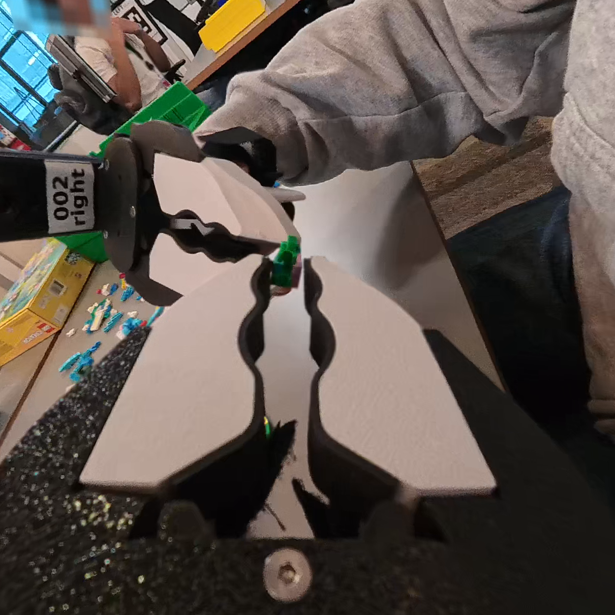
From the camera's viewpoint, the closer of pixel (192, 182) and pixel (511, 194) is pixel (192, 182).
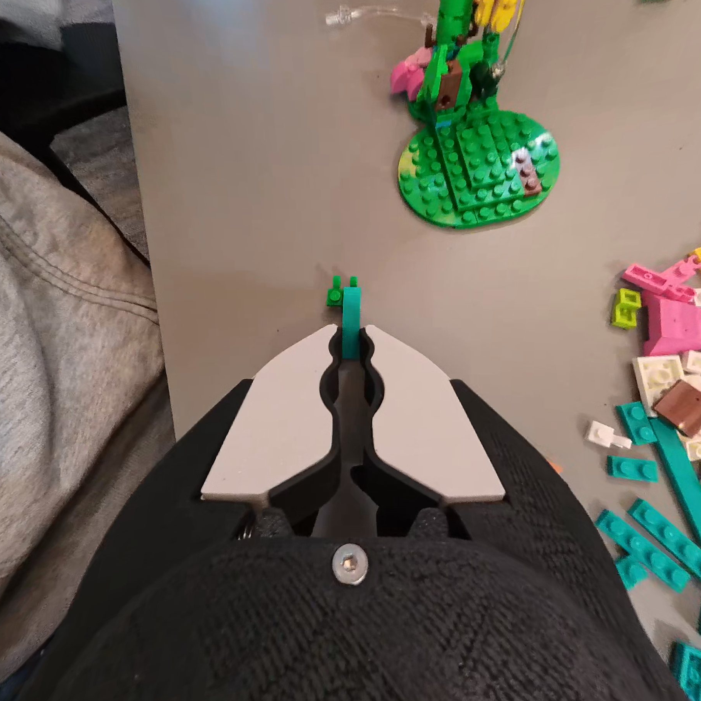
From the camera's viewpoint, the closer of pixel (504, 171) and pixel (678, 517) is pixel (678, 517).
